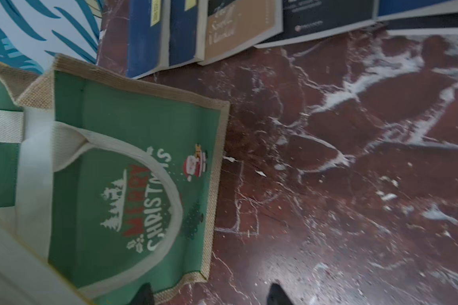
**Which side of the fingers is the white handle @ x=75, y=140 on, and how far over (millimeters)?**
117 left

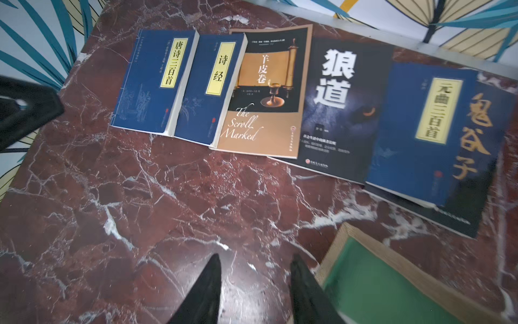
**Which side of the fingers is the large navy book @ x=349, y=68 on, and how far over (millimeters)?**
151 right

